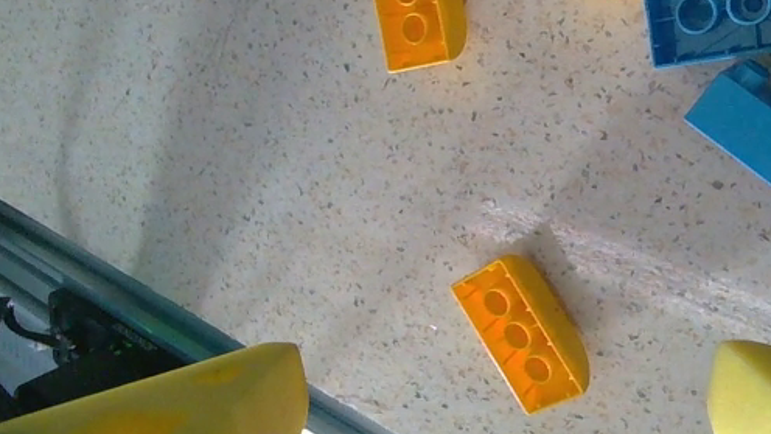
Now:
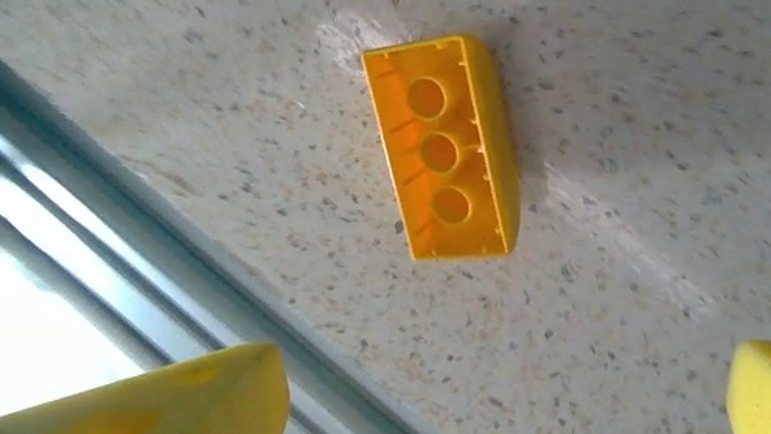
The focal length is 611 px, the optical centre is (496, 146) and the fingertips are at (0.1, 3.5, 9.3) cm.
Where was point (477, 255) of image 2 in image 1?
[565, 400]
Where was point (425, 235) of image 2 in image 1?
[531, 395]
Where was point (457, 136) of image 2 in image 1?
[523, 321]
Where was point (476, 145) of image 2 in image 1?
[535, 324]
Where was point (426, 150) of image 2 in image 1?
[509, 336]
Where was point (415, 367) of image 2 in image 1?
out of view
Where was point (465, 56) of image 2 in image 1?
[507, 271]
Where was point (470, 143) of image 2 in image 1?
[532, 324]
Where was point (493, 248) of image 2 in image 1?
[573, 391]
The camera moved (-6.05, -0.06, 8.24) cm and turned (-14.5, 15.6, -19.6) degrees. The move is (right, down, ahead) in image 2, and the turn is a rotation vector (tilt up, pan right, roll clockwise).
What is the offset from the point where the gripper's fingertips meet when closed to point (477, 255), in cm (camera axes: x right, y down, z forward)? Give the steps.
Same point in image 1: (565, 400)
Lens distortion: small
Corrected for the turn = (565, 400) rotated by (14.5, -15.6, 19.6) degrees = (341, 218)
Disparity in x = 341 - 477 = -136 px
Pixels from centre = 341 - 496 = -155 px
Depth = (focal length × move right - pixels from centre × move ahead) / disparity = (611 × (-6.05) - (-155) × 8.24) / (-136) = (-3696.55 - (-1277.2)) / (-136) = -2419.35 / (-136) = 17.8 cm
Right of the camera = (x - centre x) × depth / focal length = (477 - 496) × 17.8 / 611 = -0.6 cm
Down from the camera = (y - centre y) × depth / focal length = (255 - 146) × 17.8 / 611 = 3.2 cm
Offset = (right, down, depth) - fingertips = (-0.6, 3.2, 17.8) - (0.1, 3.5, 9.3) = (-0.7, -0.3, 8.5) cm
Between the fingers? no
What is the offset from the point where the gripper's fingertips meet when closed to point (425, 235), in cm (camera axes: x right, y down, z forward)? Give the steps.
Same point in image 1: (531, 395)
Lens distortion: small
Corrected for the turn = (531, 395) rotated by (14.5, -15.6, 19.6) degrees = (310, 205)
Disparity in x = 310 - 425 = -115 px
Pixels from centre = 310 - 496 = -186 px
Depth = (focal length × move right - pixels from centre × move ahead) / disparity = (611 × (-6.05) - (-186) × 8.24) / (-115) = (-3696.55 - (-1532.64)) / (-115) = -2163.91 / (-115) = 18.8 cm
Right of the camera = (x - centre x) × depth / focal length = (425 - 496) × 18.8 / 611 = -2.2 cm
Down from the camera = (y - centre y) × depth / focal length = (235 - 146) × 18.8 / 611 = 2.7 cm
Offset = (right, down, depth) - fingertips = (-2.2, 2.7, 18.8) - (0.1, 3.5, 9.3) = (-2.3, -0.8, 9.5) cm
Between the fingers? no
